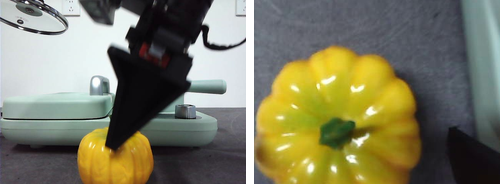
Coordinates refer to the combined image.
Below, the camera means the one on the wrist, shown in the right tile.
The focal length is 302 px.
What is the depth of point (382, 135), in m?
0.125
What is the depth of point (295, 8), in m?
0.185
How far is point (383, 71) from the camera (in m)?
0.131
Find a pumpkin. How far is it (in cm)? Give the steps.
Location: (307, 174)
Edge pixels: (259, 167), (415, 103)
Size in the image = √((415 - 259)² + (167 - 103)²) = 169 px
Actual size ≈ 7.1 cm
Distance = focal length × actual size / size in the image = 302 × 7.1 / 169 = 12.7 cm
